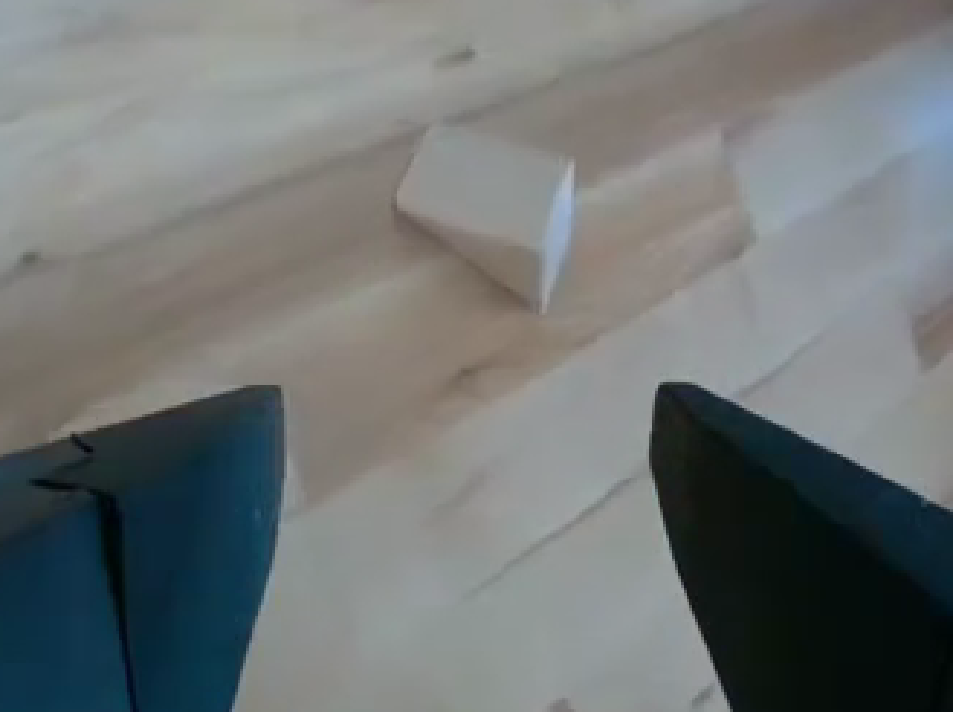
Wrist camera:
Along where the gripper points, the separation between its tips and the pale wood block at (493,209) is 0.140 meters.
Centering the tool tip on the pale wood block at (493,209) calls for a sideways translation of 0.018 meters to the right.
